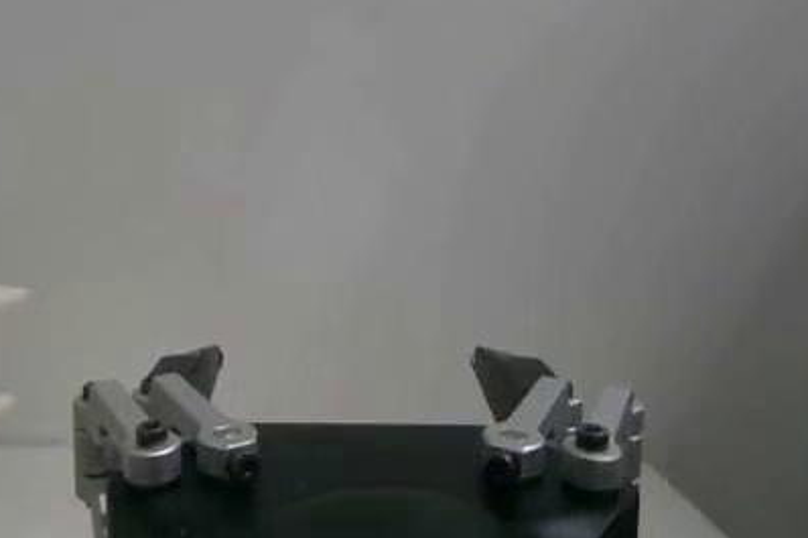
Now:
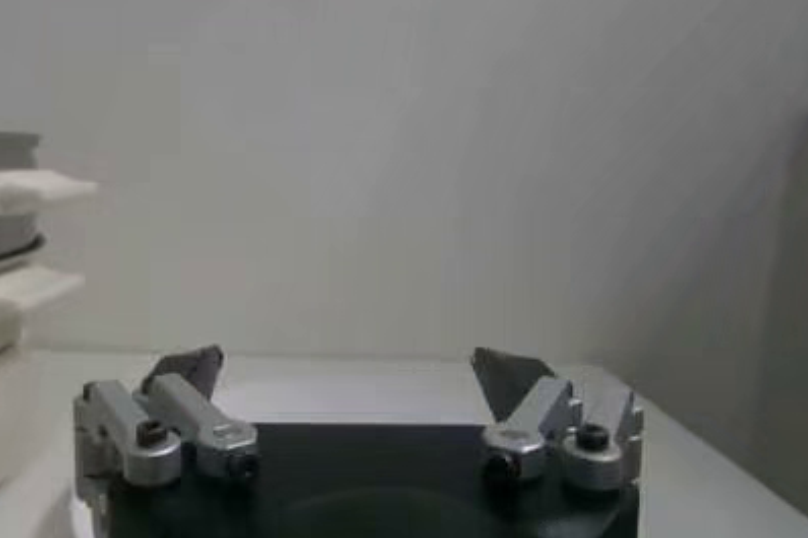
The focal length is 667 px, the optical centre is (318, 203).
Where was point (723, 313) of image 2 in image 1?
[771, 384]
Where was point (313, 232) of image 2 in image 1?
[302, 309]
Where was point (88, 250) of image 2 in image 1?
[66, 337]
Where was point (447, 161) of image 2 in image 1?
[444, 227]
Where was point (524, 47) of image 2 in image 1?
[522, 100]
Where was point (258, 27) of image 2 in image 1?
[234, 94]
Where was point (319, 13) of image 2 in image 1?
[297, 75]
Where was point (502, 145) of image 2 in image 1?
[504, 206]
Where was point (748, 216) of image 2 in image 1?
[790, 273]
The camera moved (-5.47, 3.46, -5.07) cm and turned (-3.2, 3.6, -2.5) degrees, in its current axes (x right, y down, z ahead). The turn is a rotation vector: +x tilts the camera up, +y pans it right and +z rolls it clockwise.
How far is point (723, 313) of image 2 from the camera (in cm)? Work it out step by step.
Match in image 1: (771, 384)
Lens distortion: small
Corrected for the turn = (771, 384) rotated by (3.2, -3.6, 2.5) degrees = (700, 356)
Shift in y = 356 − 313 = 43 px
Pixels from centre = 356 − 203 = 153 px
Depth = (focal length × move down − pixels from centre × move ahead) ÷ shift = (667 × 3.46 − 153 × (-5.07)) ÷ 43 = (2307.82 − (-775.71)) ÷ 43 = 3083.53 ÷ 43 = 71.7 cm
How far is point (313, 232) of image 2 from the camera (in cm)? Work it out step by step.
Match in image 1: (302, 309)
Lens distortion: small
Corrected for the turn = (302, 309) rotated by (3.2, -3.6, 2.5) degrees = (256, 270)
Shift in x = 256 − 313 = -57 px
Pixels from centre = 256 − 318 = -62 px
Depth = (focal length × move right − pixels from centre × move ahead) ÷ shift = (667 × (-5.47) − (-62) × (-5.07)) ÷ (-57) = (-3648.49 − 314.34) ÷ (-57) = -3962.83 ÷ (-57) = 69.5 cm
